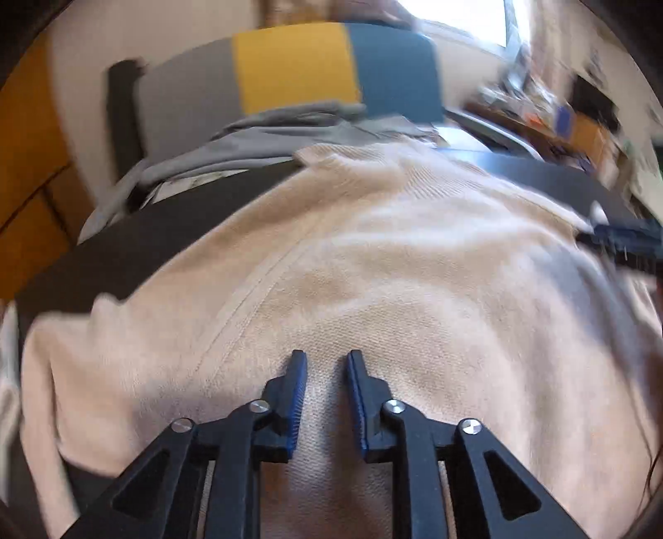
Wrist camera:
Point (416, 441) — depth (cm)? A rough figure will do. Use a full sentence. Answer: The distance from the camera to point (416, 441) is 6 cm.
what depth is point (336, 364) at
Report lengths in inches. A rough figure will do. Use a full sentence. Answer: Measured from the camera, point (336, 364) is 5 in away.
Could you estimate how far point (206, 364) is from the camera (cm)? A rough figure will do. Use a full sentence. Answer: From the viewpoint of this photo, point (206, 364) is 12 cm away.
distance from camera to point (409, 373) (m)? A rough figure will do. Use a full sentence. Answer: Point (409, 373) sits 0.11 m from the camera.
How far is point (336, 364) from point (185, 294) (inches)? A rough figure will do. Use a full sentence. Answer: Point (185, 294) lies at a distance from point (336, 364) of about 4 in.
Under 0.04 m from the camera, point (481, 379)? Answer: no
